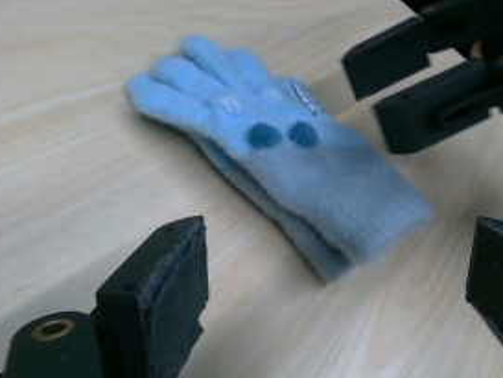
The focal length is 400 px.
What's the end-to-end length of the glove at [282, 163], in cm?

about 12.3 cm

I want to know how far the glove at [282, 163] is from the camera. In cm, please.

about 15.5 cm

